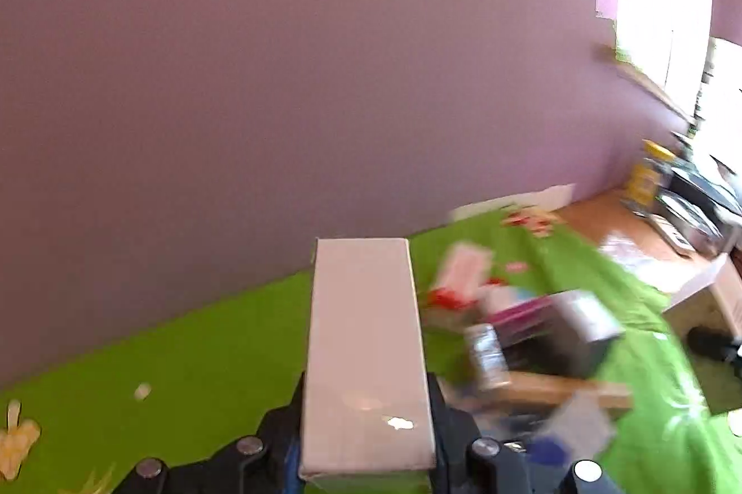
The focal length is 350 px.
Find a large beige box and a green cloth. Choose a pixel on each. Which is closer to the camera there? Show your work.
Large beige box: pixel (365, 410), depth ≈ 8.9 cm
Green cloth: pixel (215, 367), depth ≈ 20.7 cm
Depths: 8.9 < 20.7
Closer: large beige box
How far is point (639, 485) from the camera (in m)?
0.14
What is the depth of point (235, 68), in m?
0.16
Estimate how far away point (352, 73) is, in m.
0.21
